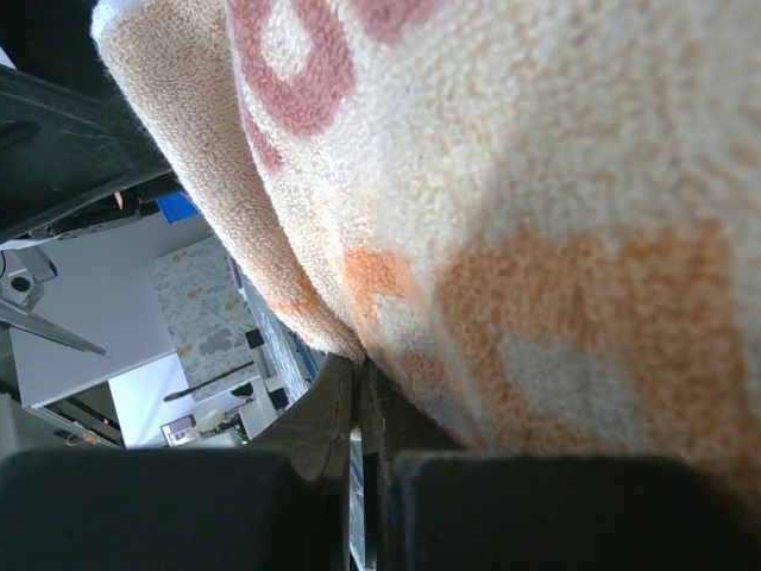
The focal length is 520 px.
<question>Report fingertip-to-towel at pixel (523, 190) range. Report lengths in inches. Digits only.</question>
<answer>4.2</answer>
